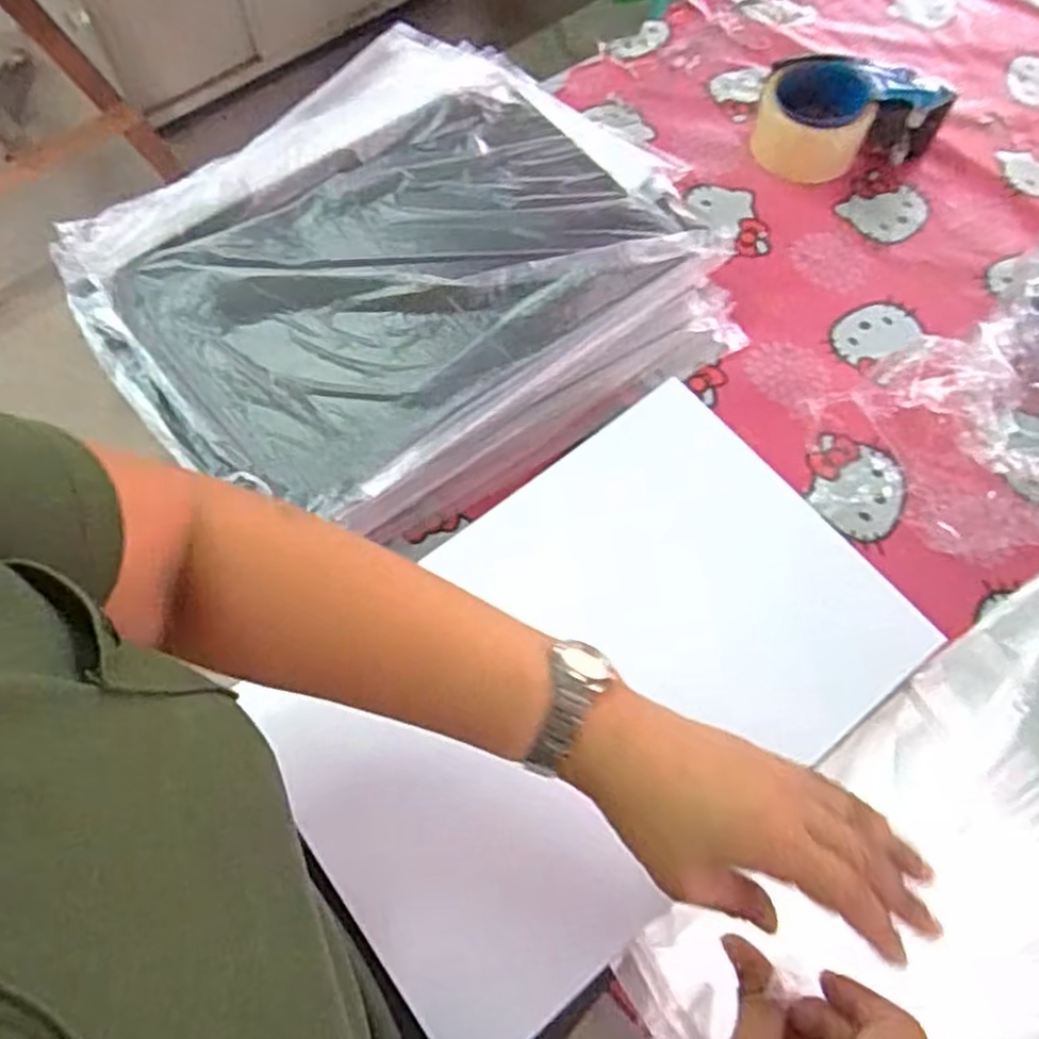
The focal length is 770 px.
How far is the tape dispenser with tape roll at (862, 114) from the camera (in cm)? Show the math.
Endpoints: (757, 105), (953, 103)
True span ≈ 17.6 cm
Span in pixels = √((953 − 757)² + (105 − 103)²) = 196 px
Depth = focal length × true span ÷ span in pixels = 770 × 17.6 ÷ 196 = 69.1 cm
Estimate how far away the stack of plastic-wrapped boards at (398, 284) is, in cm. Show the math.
Endpoints: (156, 441), (649, 152)
True span ≈ 44.4 cm
Span in pixels = √((649 − 156)² + (441 − 152)²) = 571 px
Depth = focal length × true span ÷ span in pixels = 770 × 44.4 ÷ 571 = 59.9 cm
